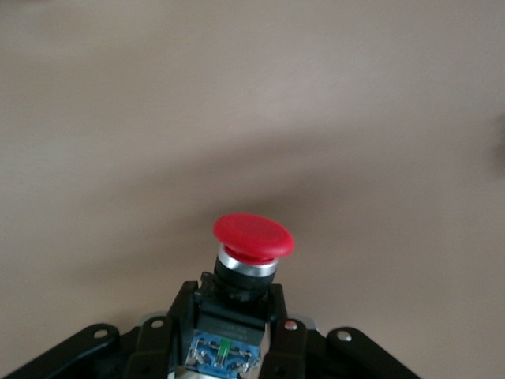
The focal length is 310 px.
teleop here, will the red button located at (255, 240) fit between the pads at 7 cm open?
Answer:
yes
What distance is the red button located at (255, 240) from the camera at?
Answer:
Close to 5.4 in.
